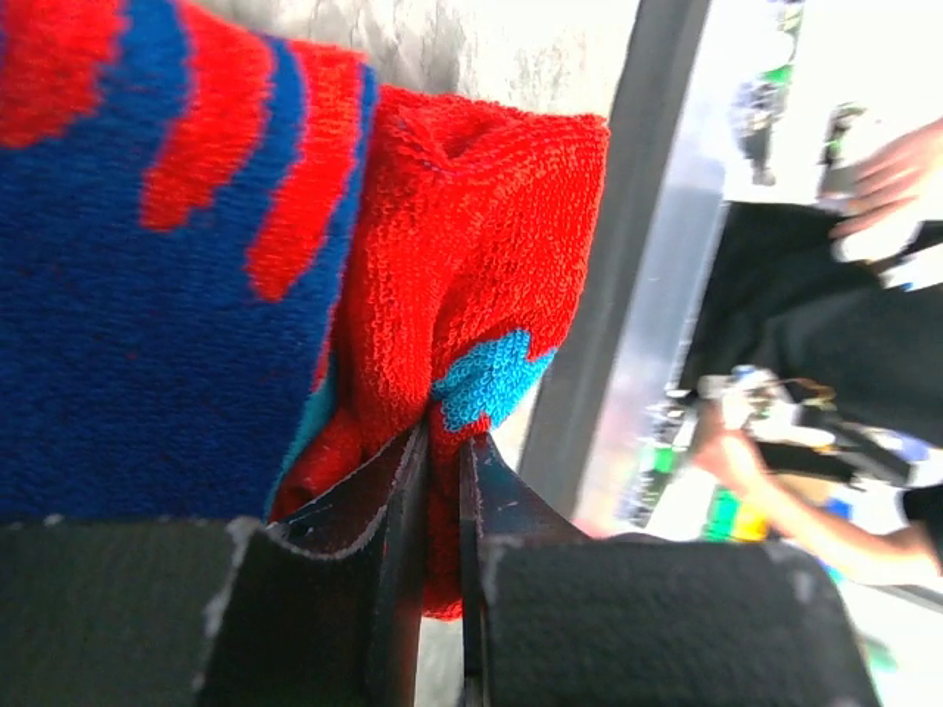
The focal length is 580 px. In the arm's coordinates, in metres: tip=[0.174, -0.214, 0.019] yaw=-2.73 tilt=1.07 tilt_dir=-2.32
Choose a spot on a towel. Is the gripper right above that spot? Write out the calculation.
Towel: at (444, 251)
Going straight down, the gripper lands at: (404, 409)
Error right in the picture: about -0.018 m (measured parallel to the ground, though from here the point appears right of the landing spot)
Error up in the picture: about 0.055 m
Picture right, in the arm's axes = (cos(yaw), sin(yaw)) = (cos(-2.73), sin(-2.73)) = (-0.916, -0.400)
Picture up, in the arm's axes = (-sin(yaw), cos(yaw)) = (0.400, -0.916)
Move = error right * picture right + error up * picture up = -0.018 * (-0.916, -0.400) + 0.055 * (0.400, -0.916) = (0.038, -0.043) m
Goal = tip + move = (0.174, -0.214) + (0.038, -0.043) = (0.212, -0.257) m
Distance to move = sqrt(0.038^2 + (-0.043)^2) = 0.057 m
Lined up (within 0.02 m)? 0.057 >= 0.02, so no
